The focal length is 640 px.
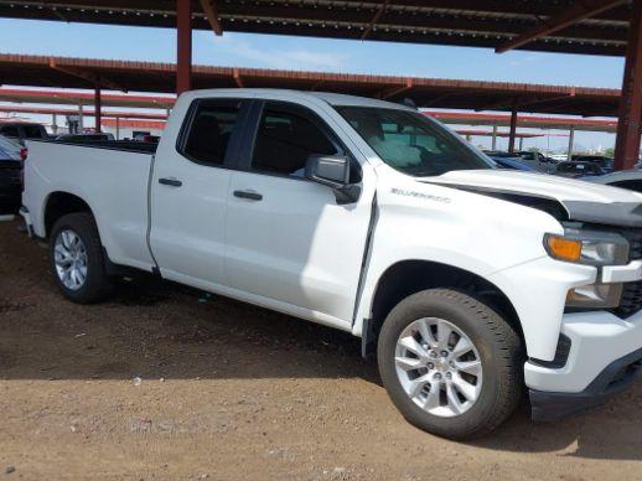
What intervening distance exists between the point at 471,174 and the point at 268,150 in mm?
1503

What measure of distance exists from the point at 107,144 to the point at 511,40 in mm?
12482

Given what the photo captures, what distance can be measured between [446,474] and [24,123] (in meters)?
23.8

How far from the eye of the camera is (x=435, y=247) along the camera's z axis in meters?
3.60

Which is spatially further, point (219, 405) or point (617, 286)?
point (219, 405)

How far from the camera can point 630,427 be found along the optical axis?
3.99m

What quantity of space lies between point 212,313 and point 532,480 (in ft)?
11.3

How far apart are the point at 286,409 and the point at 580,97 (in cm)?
2513

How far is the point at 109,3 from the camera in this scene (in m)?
14.4

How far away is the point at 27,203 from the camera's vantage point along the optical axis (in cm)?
651

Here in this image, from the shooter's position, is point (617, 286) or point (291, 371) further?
point (291, 371)

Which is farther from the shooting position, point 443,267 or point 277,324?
point 277,324

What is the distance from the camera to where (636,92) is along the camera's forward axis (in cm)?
1202

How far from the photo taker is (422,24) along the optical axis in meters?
15.1

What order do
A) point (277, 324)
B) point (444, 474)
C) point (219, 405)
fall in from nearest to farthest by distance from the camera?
point (444, 474) → point (219, 405) → point (277, 324)

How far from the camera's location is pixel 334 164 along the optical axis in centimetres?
386

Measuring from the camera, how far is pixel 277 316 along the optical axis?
5.87 metres

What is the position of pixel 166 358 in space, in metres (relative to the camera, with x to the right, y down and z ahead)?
(-1.16, 0.89, 4.84)

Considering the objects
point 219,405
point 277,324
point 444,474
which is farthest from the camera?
point 277,324

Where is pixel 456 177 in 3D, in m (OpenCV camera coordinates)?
(0.84, -0.38, 3.91)

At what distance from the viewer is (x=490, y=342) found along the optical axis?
340cm

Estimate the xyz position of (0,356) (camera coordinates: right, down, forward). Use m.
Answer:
(-2.38, 0.86, 4.80)

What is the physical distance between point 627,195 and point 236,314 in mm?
3513
